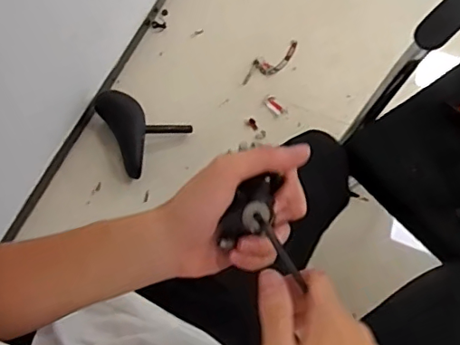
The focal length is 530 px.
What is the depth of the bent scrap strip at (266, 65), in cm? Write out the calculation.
Endpoints: (242, 84), (297, 41)
True size ≈ 20.4 cm
Size in the image = √((297 - 242)² + (84 - 41)²) = 70 px
Depth = focal length × true size / size in the image = 530 × 20.4 / 70 = 154.5 cm
